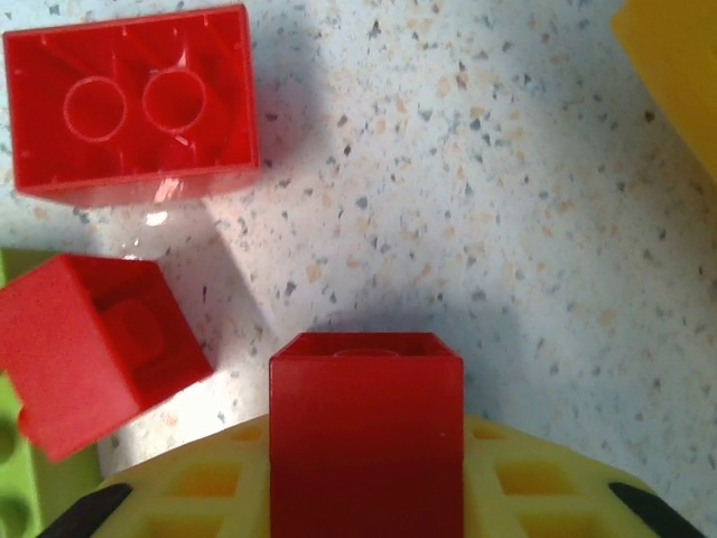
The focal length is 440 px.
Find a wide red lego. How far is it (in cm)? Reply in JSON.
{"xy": [132, 111], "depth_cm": 8.5}
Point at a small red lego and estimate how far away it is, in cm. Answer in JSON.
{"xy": [98, 342], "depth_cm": 7.5}
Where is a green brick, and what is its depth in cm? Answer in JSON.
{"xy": [38, 488], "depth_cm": 8.7}
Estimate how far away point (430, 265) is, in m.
0.103
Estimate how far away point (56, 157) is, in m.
0.088
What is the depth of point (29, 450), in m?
0.086
